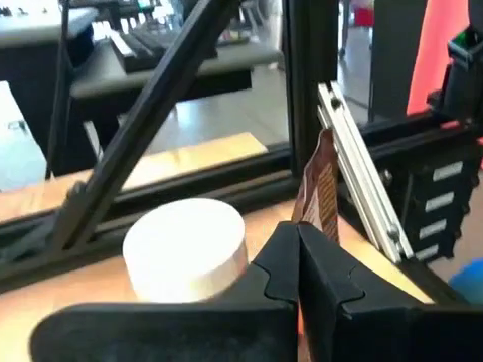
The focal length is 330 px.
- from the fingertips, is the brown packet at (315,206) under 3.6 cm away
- Yes.
